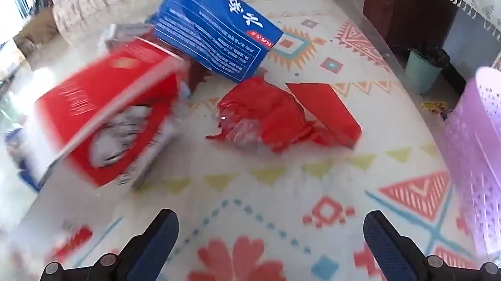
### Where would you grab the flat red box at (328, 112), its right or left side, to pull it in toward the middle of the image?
Left.

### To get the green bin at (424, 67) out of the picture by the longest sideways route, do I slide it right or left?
Left.

